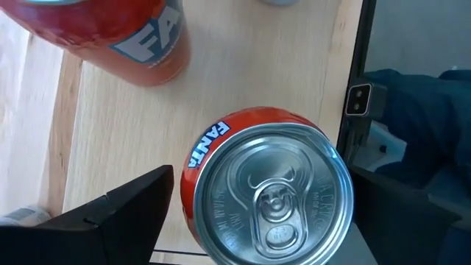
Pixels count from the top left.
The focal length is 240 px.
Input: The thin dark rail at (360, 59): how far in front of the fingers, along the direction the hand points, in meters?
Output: 0.289
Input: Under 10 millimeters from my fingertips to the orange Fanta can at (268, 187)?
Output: no
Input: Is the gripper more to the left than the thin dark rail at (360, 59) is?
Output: yes
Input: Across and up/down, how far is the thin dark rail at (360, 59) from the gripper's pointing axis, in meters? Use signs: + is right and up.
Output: (0.181, 0.040)
